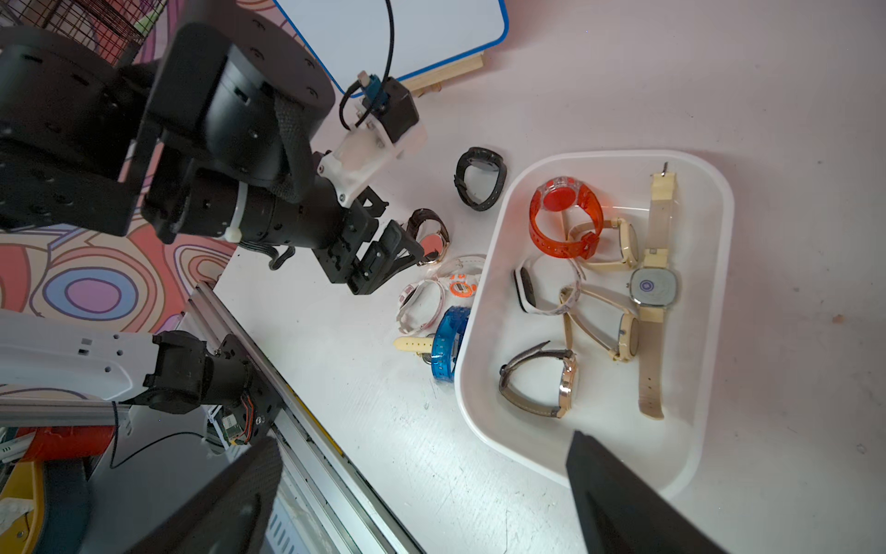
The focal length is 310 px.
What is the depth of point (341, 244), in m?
0.26
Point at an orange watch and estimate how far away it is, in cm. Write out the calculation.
Pixel: (564, 193)
Opposite edges: (564, 258), (568, 177)
Apparent size = sqrt((568 - 564)^2 + (258 - 177)^2) = 81 px
True size ≈ 7.6 cm
Depth = focal length * true size / apparent size = 310 * 7.6 / 81 = 29.1 cm
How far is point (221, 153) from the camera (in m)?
0.17
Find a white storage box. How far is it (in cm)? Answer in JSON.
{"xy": [660, 447], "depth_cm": 23.8}
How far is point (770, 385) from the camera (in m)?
0.22
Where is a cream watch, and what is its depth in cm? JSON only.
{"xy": [653, 280], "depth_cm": 27.1}
